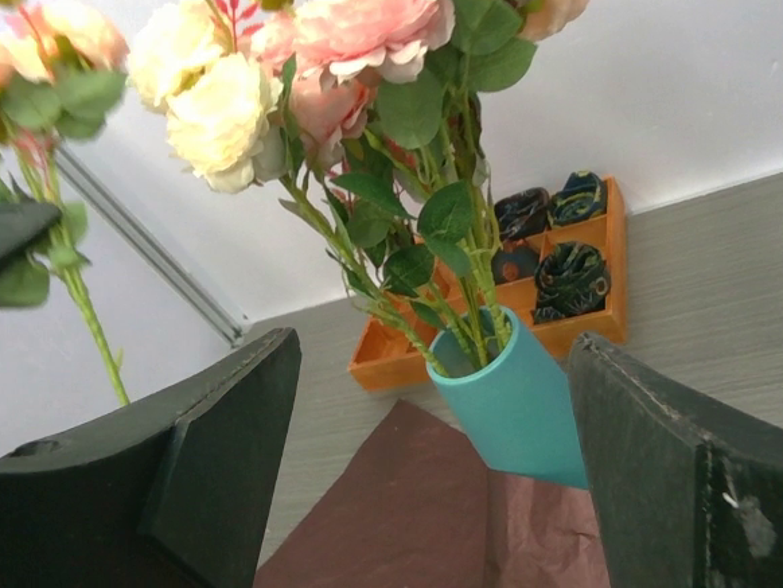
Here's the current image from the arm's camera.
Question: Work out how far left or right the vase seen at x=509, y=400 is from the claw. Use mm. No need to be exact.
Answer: Right: 46 mm

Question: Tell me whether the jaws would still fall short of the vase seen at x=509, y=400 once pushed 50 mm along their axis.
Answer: Yep

